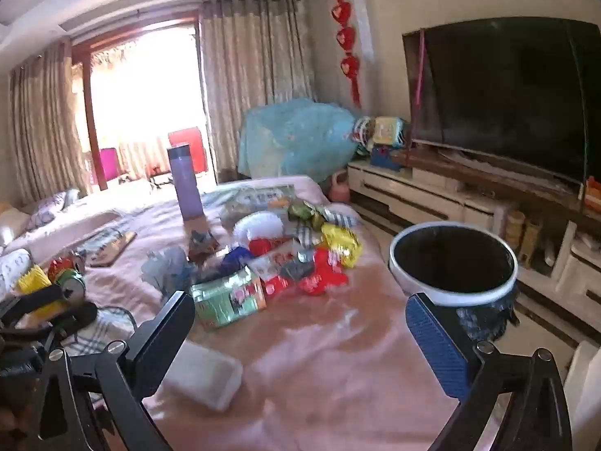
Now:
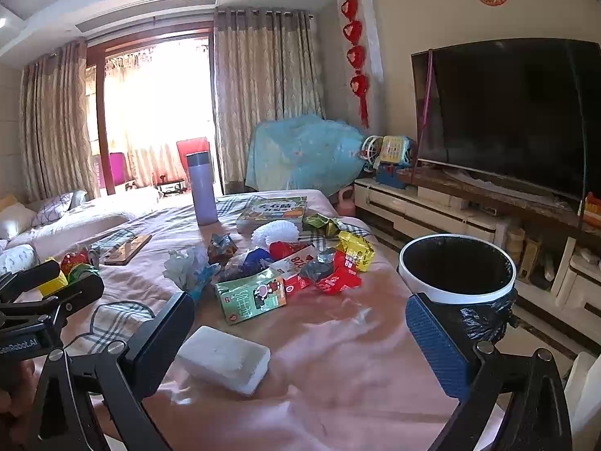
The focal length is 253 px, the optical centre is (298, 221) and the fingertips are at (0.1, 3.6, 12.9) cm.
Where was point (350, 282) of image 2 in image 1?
[335, 280]
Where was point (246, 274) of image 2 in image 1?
[223, 275]
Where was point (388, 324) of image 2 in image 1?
[375, 328]
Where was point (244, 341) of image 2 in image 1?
[216, 356]
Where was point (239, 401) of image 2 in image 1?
[212, 418]
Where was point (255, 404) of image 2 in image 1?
[228, 422]
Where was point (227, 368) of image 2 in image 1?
[197, 386]
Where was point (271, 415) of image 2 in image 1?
[245, 434]
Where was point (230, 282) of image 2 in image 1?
[206, 285]
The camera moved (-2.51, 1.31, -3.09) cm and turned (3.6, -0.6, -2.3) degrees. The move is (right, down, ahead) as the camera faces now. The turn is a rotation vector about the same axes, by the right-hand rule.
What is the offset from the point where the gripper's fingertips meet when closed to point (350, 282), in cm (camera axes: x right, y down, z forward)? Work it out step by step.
Match in image 1: (335, 280)
Lens distortion: small
Corrected for the turn = (335, 280) rotated by (-3.6, 0.6, 2.3) degrees = (336, 299)
Parallax in y = 299 - 282 = 17 px
Pixels from centre = 299 - 221 = 78 px
Depth = (focal length * move down - pixels from centre * move ahead) / parallax = (253 * 1.31 - 78 * (-3.09)) / 17 = (331.43 - (-241.02)) / 17 = 572.45 / 17 = 33.7 cm
Right of the camera: about 7.0 cm
Down from the camera: about 8.4 cm
Offset = (right, down, depth) - fingertips = (7.0, 8.4, 33.7) - (0.1, 3.6, 12.9) = (6.9, 4.8, 20.8) cm
Between the fingers? no
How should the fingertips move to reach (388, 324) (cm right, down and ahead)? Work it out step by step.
Match in image 1: (375, 328)
Lens distortion: large, but it mostly cancels out here
Corrected for the turn = (375, 328) rotated by (-3.6, 0.6, 2.3) degrees = (375, 351)
Parallax in y = 351 - 324 = 27 px
Pixels from centre = 351 - 221 = 130 px
Depth = (focal length * move down - pixels from centre * move ahead) / parallax = (253 * 1.31 - 130 * (-3.09)) / 27 = (331.43 - (-401.7)) / 27 = 733.13 / 27 = 27.2 cm
Right of the camera: about 10.7 cm
Down from the camera: about 12.3 cm
Offset = (right, down, depth) - fingertips = (10.7, 12.3, 27.2) - (0.1, 3.6, 12.9) = (10.6, 8.7, 14.3) cm
Between the fingers? no
